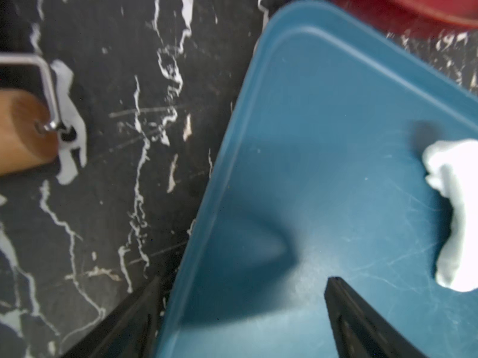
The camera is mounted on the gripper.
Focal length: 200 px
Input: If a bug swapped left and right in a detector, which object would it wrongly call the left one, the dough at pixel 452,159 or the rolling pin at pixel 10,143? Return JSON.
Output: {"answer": "the dough"}
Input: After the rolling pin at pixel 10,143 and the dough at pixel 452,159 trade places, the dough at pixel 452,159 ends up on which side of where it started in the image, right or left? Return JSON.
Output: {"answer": "left"}
